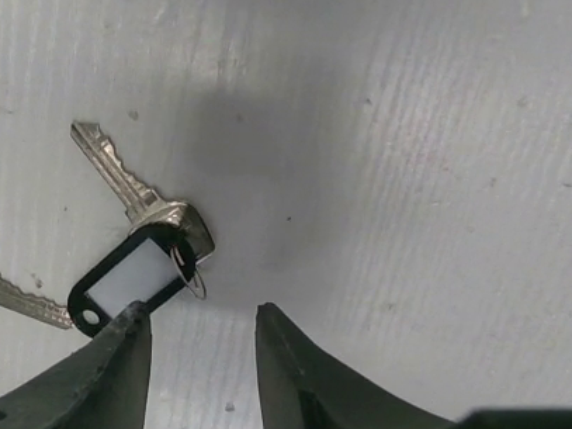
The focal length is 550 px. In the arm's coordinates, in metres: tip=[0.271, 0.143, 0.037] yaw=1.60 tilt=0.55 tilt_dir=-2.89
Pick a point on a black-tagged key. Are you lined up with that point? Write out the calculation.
Black-tagged key: pixel (139, 272)
Going straight down, the gripper lands at: (212, 287)
Offset right in the image ≈ -0.023 m
Offset up in the image ≈ 0.004 m
Image right, in the arm's axes = (cos(yaw), sin(yaw)) = (cos(1.60), sin(1.60)) = (-0.029, 1.000)
Image up, in the arm's axes = (-sin(yaw), cos(yaw)) = (-1.000, -0.029)
Move = offset right · image right + offset up · image up = -0.023 · (-0.029, 1.000) + 0.004 · (-1.000, -0.029) = (-0.003, -0.023) m
Target = tip + move = (0.271, 0.143) + (-0.003, -0.023) = (0.268, 0.120) m
Length of the move = √((-0.003)² + (-0.023)²) = 0.023 m
Lined up (within 0.02 m)? 0.023 ≥ 0.02, so no
